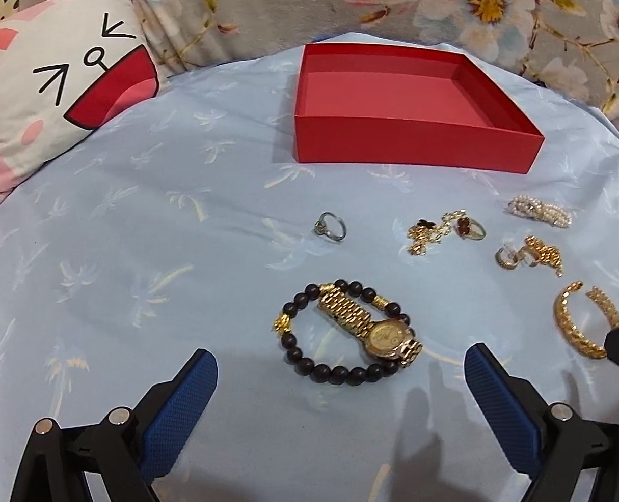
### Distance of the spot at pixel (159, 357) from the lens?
That's 14 cm.

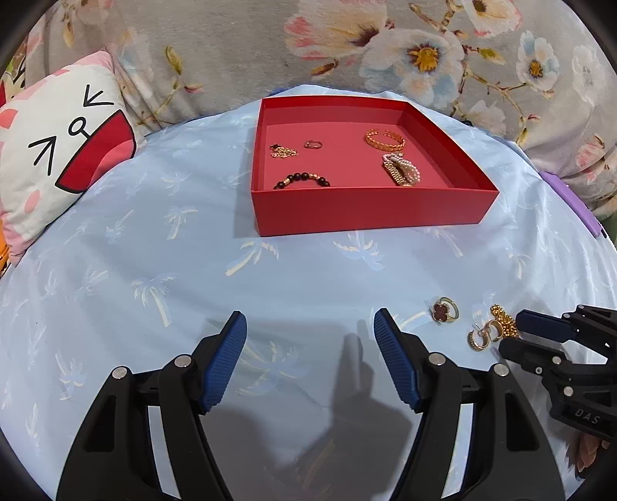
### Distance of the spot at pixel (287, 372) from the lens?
That's 12 cm.

